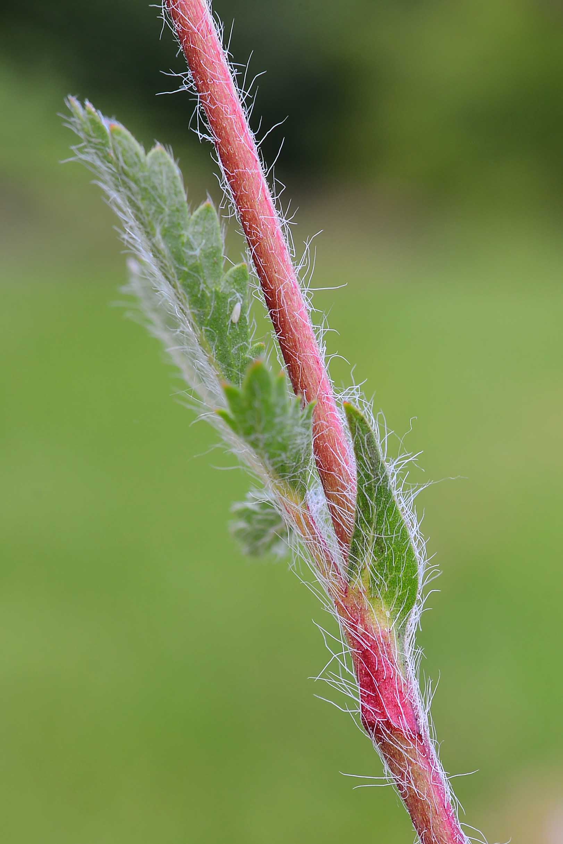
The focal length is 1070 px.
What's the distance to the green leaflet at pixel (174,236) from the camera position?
1.9 inches
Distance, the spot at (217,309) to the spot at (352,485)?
0.4 inches
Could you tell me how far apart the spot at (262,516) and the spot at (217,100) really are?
1.0 inches
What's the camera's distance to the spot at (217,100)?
1.8 inches
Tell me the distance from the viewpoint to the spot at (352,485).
1.9 inches
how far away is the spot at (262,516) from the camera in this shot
2.4 inches
